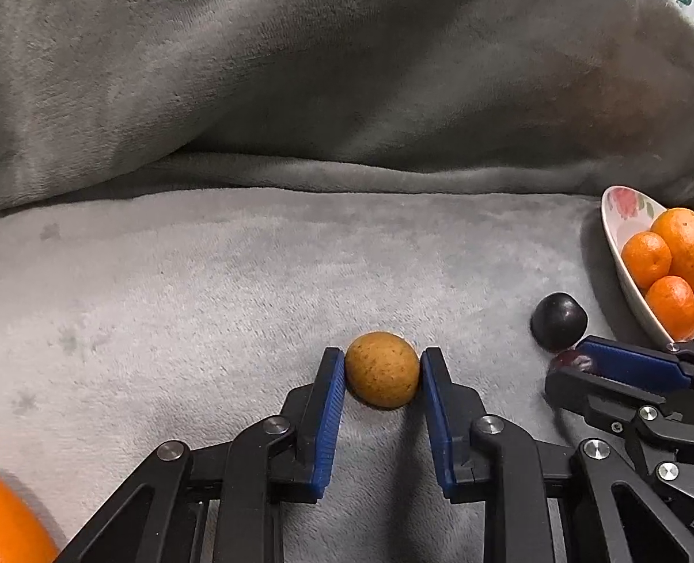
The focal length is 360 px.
[request] What's the depth to the brown fruit at (382, 370) in mm?
[reply] About 110 millimetres
[request] If you measured straight from the brown fruit at (382, 370) to the blanket at (217, 288) with a ruler, what would you get in mm?
[reply] About 74 millimetres
[request] What distance is the blanket at (217, 288) from the camera at in mm?
[reply] About 139 millimetres
[request] Find the distance between point (85, 175) and point (643, 408). Give it in mm.
[reply] About 260 millimetres
[request] In this picture, how far from the camera is point (235, 426) in mm?
[reply] About 109 millimetres
[request] Please report the distance between the lens and point (85, 175). Give it in mm.
[reply] About 138 millimetres
[request] Which of point (284, 173) and point (643, 408) is the camera farther from?
[reply] Point (284, 173)
